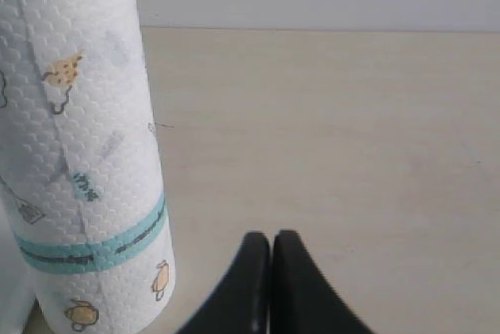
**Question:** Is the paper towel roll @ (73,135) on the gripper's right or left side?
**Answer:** Left, I think.

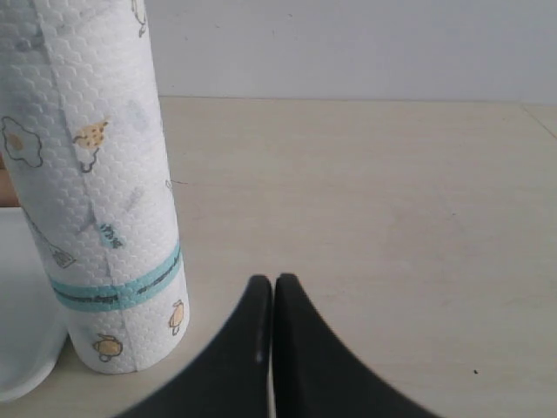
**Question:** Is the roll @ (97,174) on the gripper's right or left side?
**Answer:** Left, I think.

